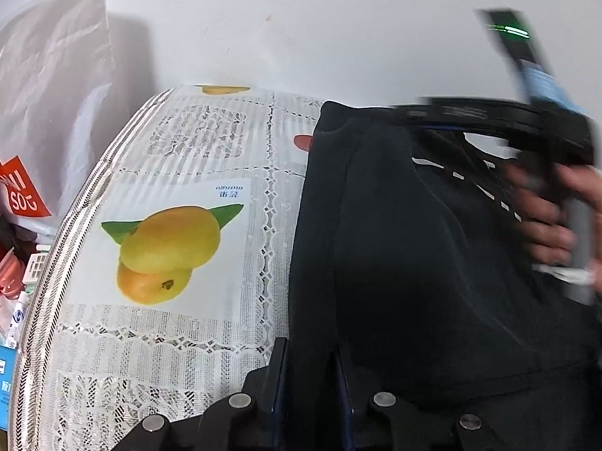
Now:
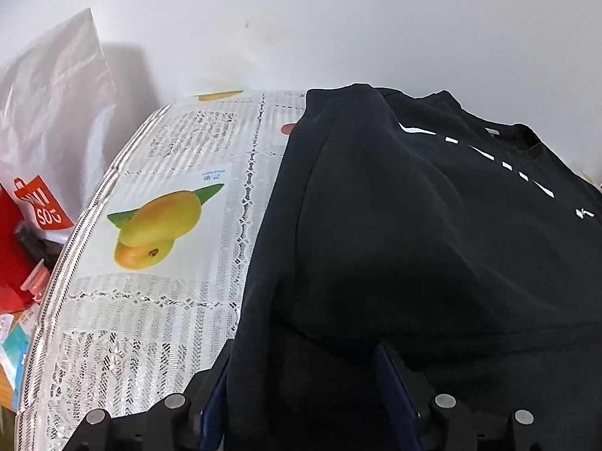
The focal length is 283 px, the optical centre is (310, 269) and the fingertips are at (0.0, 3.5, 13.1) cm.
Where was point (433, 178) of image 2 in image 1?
[448, 221]
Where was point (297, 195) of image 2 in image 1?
[327, 229]
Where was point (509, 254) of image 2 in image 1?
[507, 300]
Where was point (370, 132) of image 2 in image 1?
[393, 165]
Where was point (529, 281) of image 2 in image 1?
[522, 326]
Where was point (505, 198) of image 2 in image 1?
[502, 240]
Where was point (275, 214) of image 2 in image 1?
[306, 248]
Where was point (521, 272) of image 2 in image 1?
[516, 317]
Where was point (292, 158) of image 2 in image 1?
[316, 183]
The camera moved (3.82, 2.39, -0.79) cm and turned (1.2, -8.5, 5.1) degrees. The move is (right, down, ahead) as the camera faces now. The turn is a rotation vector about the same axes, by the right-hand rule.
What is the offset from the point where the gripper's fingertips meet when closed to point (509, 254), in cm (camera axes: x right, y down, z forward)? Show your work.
Same point in image 1: (507, 300)
Lens distortion: too large to triangulate
Estimated depth: about 15.7 cm
Right of the camera: about 13.5 cm
Down from the camera: about -1.0 cm
Offset = (right, down, depth) - fingertips = (13.5, -1.0, 15.7) - (0.0, 3.5, 13.1) = (13.5, -4.5, 2.6) cm
Between the fingers? no
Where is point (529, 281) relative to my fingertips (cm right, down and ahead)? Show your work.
Same point in image 1: (522, 326)
Lens distortion: too large to triangulate
Estimated depth: about 14.7 cm
Right of the camera: about 14.7 cm
Down from the camera: about 0.8 cm
Offset = (right, down, depth) - fingertips = (14.7, 0.8, 14.7) - (0.0, 3.5, 13.1) = (14.7, -2.7, 1.6) cm
Between the fingers? no
